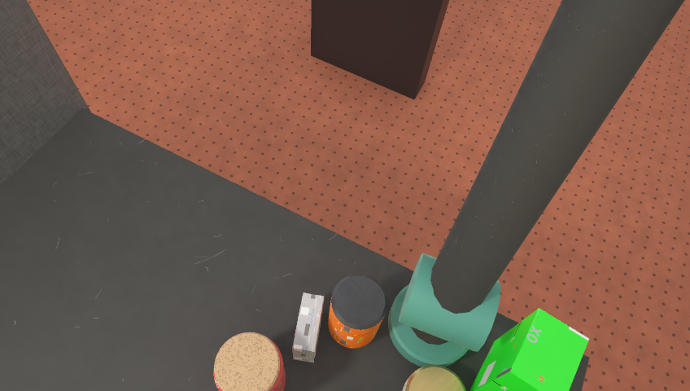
Going straight from the jar at (249, 364) to the box at (307, 327) covers 0.098 m.
The range from the camera to the box at (307, 327) is 0.657 m.
Of the pair the point at (294, 390) and the jar at (249, 364), the one farther out is the point at (294, 390).
Comparing how far the point at (532, 28) and the can at (356, 310) are from the camera, the farther is the point at (532, 28).
In the depth comparison of the point at (261, 350) and the point at (424, 89), the closer one is the point at (261, 350).
The distance between the lens and the point at (573, 322) is 1.497 m.
The point at (305, 340) is at a depth of 0.648 m.
The distance between the lens and the point at (665, 19) is 0.330 m.
